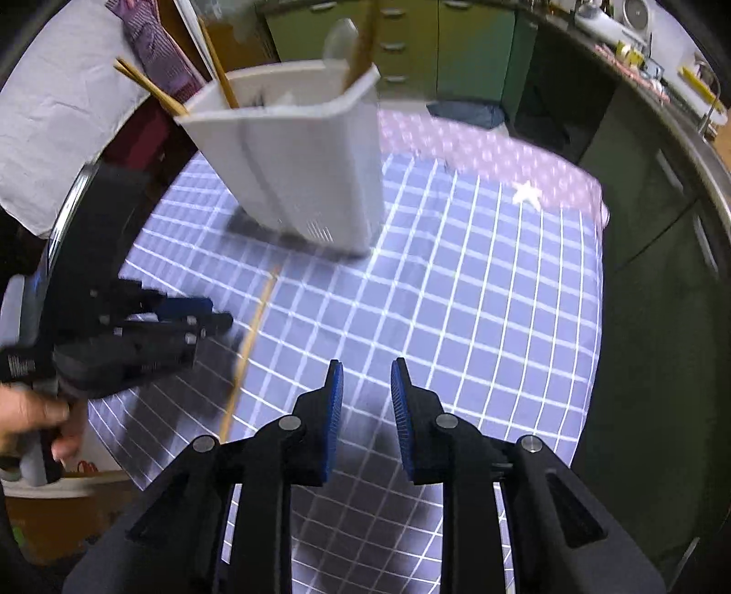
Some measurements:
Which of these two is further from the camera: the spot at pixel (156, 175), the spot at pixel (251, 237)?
Farther: the spot at pixel (156, 175)

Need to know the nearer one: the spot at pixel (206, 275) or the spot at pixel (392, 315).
The spot at pixel (392, 315) is in front.

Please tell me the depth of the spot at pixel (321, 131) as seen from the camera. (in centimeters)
12.1 centimeters, roughly.

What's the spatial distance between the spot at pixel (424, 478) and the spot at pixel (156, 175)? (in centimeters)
I get 155.4 centimeters.

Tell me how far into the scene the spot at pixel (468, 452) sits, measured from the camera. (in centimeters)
6.5 centimeters, roughly.

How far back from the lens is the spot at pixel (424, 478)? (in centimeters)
Looks like 6.7 centimeters.

